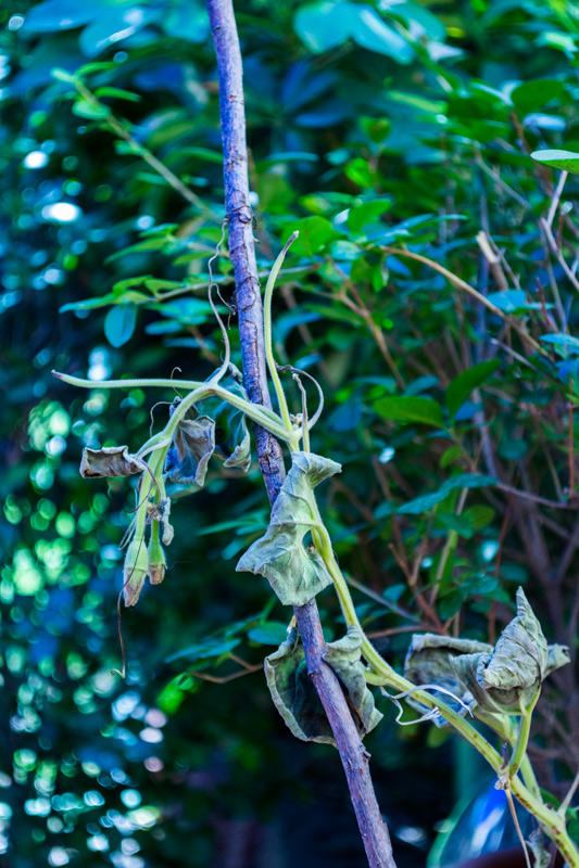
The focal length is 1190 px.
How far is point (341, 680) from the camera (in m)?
0.503
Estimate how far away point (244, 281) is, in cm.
53.2
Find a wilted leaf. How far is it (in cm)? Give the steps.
Position in the image: (290, 535)
Opposite edges: (284, 604), (306, 452)
Span in the image = sqrt((306 - 284)^2 + (604 - 452)^2) = 154 px
True span ≈ 6.2 cm
Distance from the camera = focal length * true span / span in the image = 1190 * 6.2 / 154 = 47.9 cm
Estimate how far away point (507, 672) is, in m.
0.498
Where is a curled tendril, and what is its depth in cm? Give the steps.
Position in the image: (216, 313)
Opposite edges: (221, 378), (223, 221)
Span in the image = sqrt((223 - 221)^2 + (378 - 221)^2) = 157 px
True span ≈ 6.6 cm
Distance from the camera = focal length * true span / span in the image = 1190 * 6.6 / 157 = 50.0 cm
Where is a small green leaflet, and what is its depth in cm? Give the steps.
Position in the image: (445, 492)
Opposite edges: (397, 511), (493, 476)
Span in the image = sqrt((493 - 397)^2 + (511 - 476)^2) = 102 px
True span ≈ 5.9 cm
Distance from the camera = focal length * true span / span in the image = 1190 * 5.9 / 102 = 68.8 cm
